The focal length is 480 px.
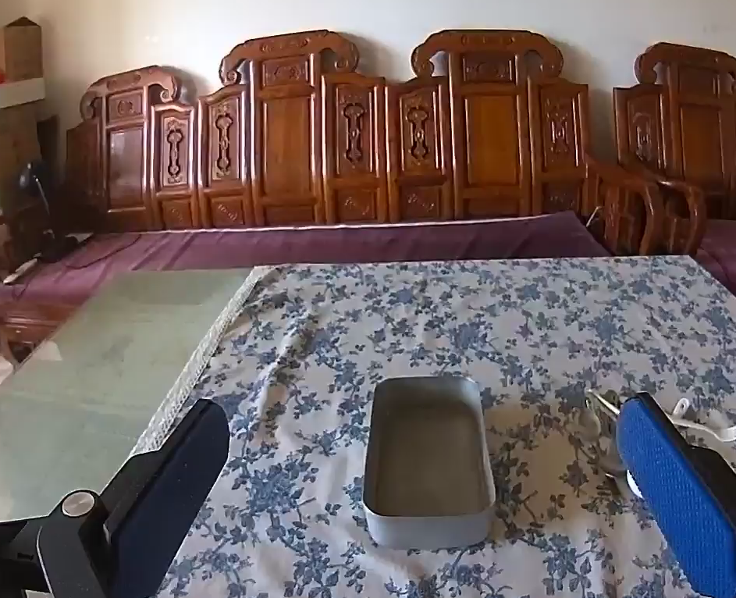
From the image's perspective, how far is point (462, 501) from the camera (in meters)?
0.460

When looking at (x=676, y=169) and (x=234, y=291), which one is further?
(x=676, y=169)

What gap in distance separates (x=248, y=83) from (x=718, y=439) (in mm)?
1716

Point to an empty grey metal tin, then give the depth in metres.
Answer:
[430, 469], 0.504 metres

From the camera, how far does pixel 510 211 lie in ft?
5.134

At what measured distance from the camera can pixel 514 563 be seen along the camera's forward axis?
384 millimetres

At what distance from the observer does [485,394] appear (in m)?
0.614

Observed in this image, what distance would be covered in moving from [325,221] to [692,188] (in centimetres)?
117.8

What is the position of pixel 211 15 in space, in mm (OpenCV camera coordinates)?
(-628, -1052, 1524)

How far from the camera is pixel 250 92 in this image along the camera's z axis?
1.593 m

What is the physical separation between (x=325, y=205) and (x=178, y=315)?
88.1 centimetres

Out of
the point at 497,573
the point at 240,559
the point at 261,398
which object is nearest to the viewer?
the point at 497,573

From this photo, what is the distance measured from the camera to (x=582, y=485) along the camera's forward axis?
0.451 metres

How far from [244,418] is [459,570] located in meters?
0.339

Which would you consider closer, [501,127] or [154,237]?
[501,127]

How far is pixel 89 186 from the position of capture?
1.781 meters

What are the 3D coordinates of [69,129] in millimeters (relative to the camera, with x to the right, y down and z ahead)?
(-1354, -709, 1739)

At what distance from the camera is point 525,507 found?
1.446 ft
